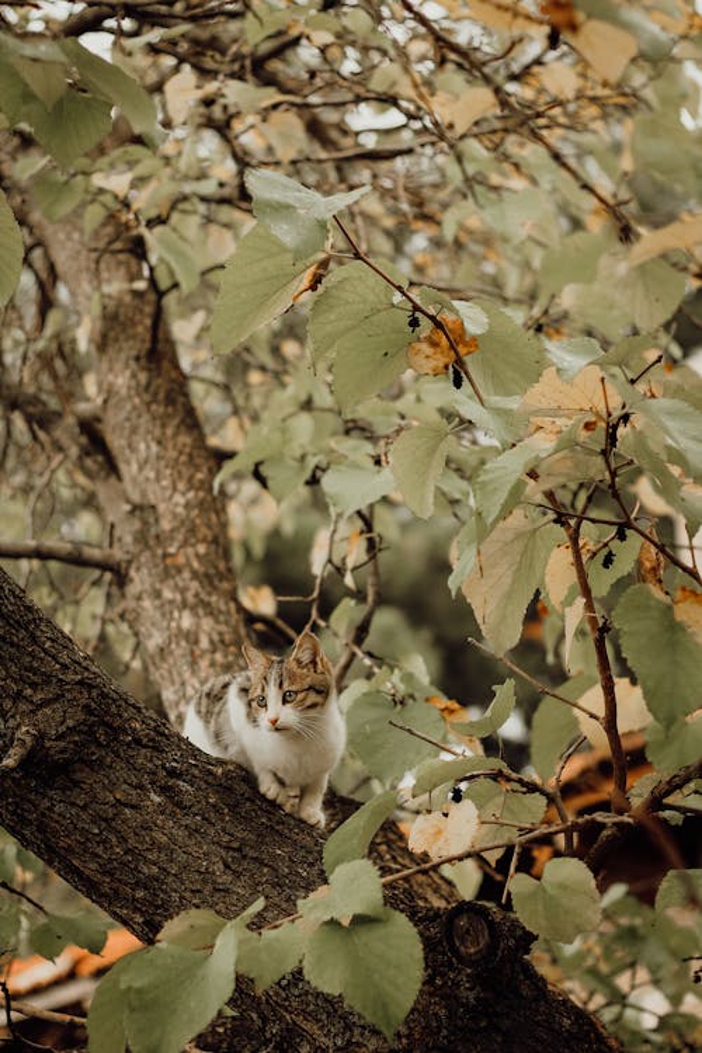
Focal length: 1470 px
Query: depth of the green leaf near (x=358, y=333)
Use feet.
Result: 3.8
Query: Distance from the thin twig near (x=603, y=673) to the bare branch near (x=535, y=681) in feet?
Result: 0.2
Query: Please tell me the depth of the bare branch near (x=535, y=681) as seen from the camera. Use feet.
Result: 4.0
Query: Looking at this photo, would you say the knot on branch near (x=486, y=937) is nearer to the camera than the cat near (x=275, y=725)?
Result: yes
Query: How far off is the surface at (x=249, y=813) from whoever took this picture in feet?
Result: 4.8
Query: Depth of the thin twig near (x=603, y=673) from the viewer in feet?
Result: 4.0
